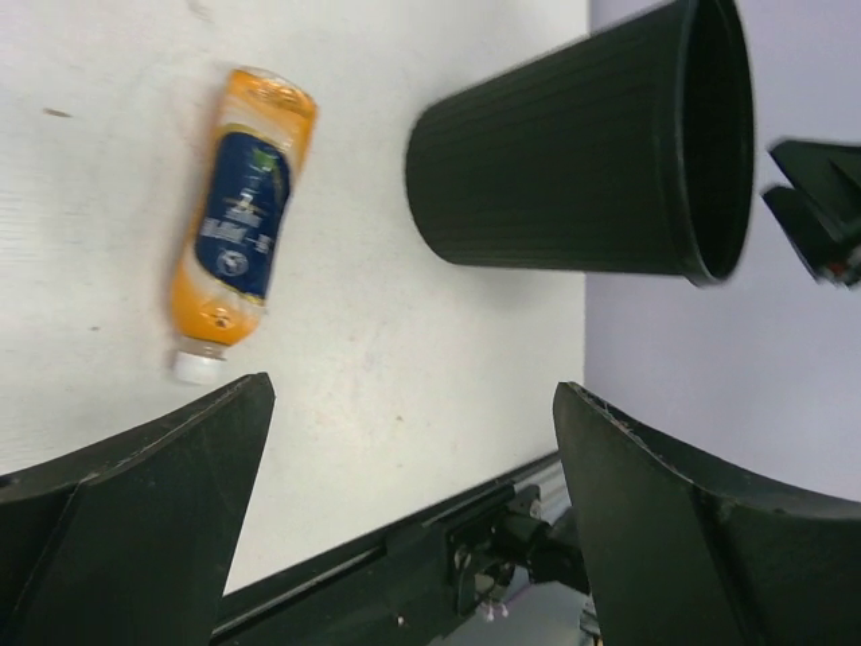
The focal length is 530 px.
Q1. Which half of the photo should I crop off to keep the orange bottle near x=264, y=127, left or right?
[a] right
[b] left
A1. [a]

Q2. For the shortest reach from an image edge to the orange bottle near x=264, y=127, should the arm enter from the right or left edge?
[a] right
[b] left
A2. [b]

